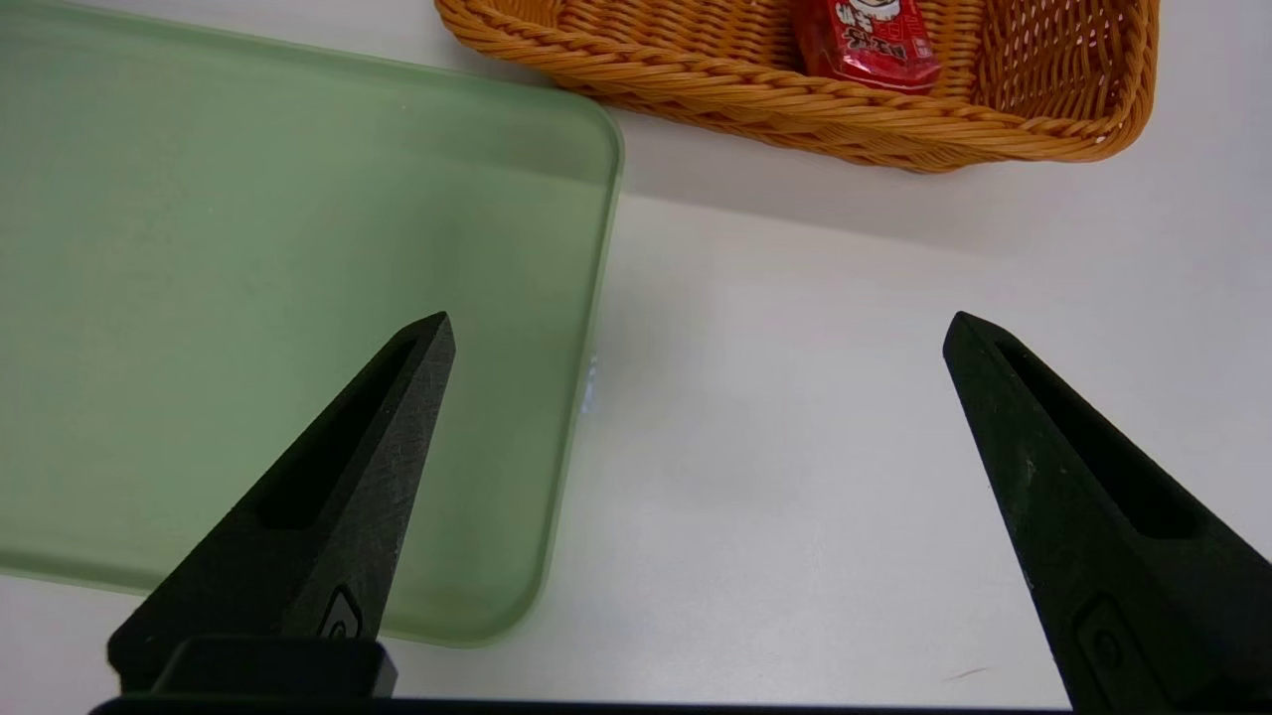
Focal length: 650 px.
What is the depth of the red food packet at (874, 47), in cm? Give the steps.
Physical span ≈ 5.8 cm
Edges: (799, 47), (931, 47)
Span in the image = 931 − 799 = 132 px
Depth = focal length × physical span / span in the image = 650 × 5.8 / 132 = 28.6 cm
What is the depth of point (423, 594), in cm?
28.6
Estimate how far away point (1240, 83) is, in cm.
36.9
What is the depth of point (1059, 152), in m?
0.26
